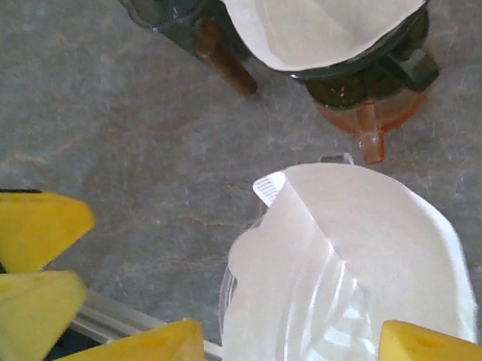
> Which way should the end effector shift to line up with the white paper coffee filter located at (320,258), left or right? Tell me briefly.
Confirmed: right.
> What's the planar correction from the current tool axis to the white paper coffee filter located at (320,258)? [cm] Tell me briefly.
The gripper should go 1 cm right and 4 cm down.
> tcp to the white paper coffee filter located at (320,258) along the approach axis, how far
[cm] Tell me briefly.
Looks like 8 cm.
